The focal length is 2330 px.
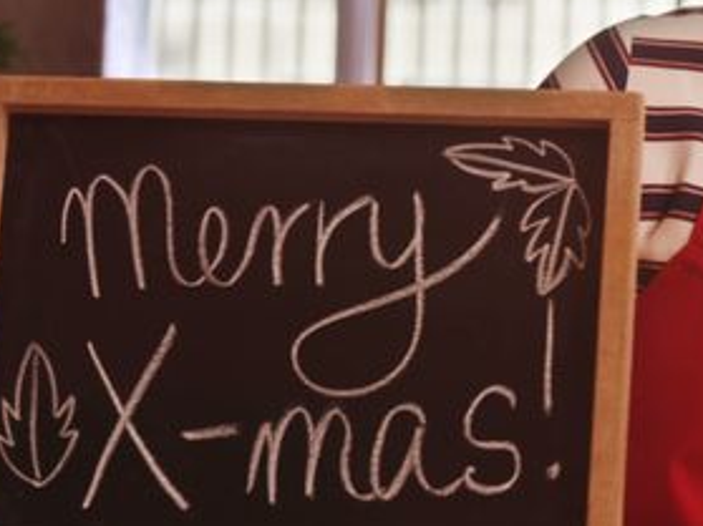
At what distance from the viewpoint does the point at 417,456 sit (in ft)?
4.15

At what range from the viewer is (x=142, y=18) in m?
4.80

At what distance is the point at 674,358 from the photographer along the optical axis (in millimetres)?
1836

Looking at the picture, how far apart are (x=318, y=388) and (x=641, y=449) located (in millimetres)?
607

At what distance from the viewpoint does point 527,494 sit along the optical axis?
1247mm

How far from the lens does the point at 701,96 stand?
6.25ft

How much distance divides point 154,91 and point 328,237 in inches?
5.1

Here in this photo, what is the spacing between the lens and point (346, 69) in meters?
4.97

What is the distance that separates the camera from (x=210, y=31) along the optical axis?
503 centimetres

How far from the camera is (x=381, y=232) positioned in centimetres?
131

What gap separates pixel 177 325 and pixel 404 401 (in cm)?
14

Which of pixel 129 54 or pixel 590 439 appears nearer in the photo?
pixel 590 439

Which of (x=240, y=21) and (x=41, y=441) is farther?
(x=240, y=21)

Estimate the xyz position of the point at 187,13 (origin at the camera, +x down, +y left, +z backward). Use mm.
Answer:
(-533, 349, -5010)

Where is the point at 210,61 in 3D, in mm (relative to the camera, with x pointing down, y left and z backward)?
(-434, 303, -5037)

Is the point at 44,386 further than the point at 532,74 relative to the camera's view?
No

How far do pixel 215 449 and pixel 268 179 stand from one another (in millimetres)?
157

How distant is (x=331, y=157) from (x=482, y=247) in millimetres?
102

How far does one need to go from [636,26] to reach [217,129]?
70cm

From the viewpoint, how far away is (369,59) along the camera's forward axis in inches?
196

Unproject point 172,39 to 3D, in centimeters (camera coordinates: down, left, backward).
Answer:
(-48, 38, -501)
